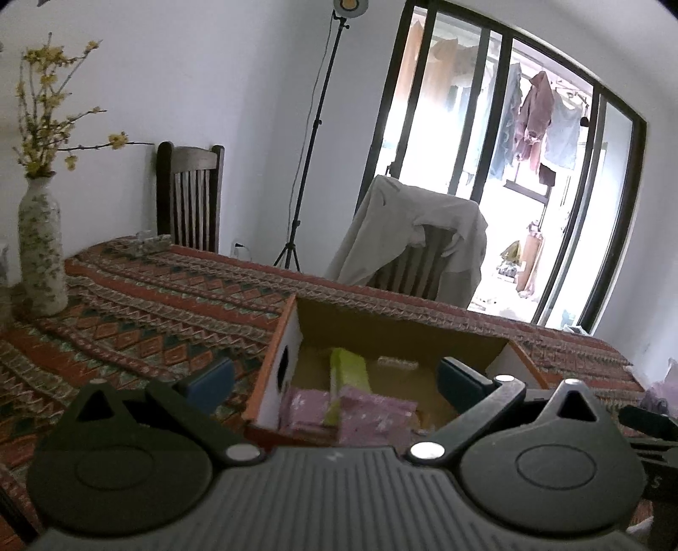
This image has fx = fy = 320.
**Report the depth value at the yellow-green packet at (348, 368). Tell me briefly.**
1.1 feet from the camera.

**What's the distance to the surface at (226, 404) from the camera position? Tell me briefly.**
Looks like 1.0 feet.

**Compared with the surface at (297, 33), is the surface at (583, 403) closer to the camera?**
yes

**Can you tell how far the surface at (257, 145) is from the camera? Answer in a sentence.**
I'd say 4.9 feet.

**What distance is the surface at (569, 271) from the camera at? Tell me briefly.**
Roughly 7.1 feet from the viewpoint.

